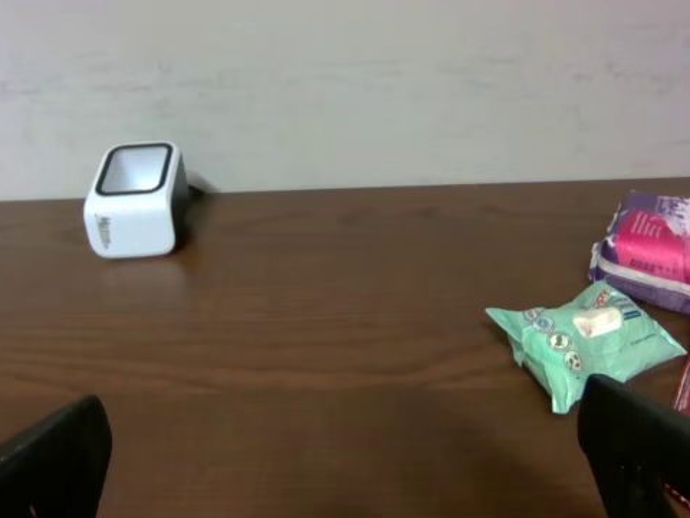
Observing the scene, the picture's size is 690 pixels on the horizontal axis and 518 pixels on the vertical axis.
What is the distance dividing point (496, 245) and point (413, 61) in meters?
0.23

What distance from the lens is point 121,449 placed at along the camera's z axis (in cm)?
28.6

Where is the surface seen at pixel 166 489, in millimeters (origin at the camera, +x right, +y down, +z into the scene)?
(-102, 132, 263)

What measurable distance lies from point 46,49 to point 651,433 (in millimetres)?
648

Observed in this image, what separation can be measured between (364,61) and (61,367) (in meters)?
0.43

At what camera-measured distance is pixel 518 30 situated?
1.688 ft

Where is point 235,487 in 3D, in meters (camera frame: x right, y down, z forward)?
(-0.063, 0.130, 0.264)

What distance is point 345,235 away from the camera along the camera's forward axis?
20.19 inches

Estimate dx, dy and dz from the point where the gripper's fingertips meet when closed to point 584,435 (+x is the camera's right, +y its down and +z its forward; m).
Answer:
(0.052, 0.002, 0.001)

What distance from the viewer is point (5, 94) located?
0.54m

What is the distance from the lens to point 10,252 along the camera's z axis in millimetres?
502

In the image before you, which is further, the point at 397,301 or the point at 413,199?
the point at 413,199

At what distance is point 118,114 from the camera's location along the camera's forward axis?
0.56 metres

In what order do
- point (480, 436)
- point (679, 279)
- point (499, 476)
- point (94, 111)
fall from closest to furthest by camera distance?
point (499, 476)
point (480, 436)
point (679, 279)
point (94, 111)

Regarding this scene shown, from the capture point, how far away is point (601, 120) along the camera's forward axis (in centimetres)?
56.9

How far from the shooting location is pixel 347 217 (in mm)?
551

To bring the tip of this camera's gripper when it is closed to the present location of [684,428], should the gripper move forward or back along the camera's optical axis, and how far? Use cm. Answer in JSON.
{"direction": "back", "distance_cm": 2.4}

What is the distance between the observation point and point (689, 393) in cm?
30.4

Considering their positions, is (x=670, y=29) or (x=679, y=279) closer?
(x=679, y=279)

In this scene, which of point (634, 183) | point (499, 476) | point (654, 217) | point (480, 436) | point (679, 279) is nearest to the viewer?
point (499, 476)

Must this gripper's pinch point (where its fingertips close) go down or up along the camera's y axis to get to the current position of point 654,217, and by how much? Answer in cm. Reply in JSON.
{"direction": "up", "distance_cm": 6.9}

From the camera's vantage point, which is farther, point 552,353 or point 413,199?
point 413,199

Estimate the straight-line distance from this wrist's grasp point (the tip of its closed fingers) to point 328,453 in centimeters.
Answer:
20.4

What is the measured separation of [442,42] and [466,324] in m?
0.33

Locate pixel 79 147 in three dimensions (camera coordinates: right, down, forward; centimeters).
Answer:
(-33.6, -14.1, 57.8)

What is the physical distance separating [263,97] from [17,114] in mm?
306

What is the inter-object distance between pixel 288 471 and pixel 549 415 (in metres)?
0.17
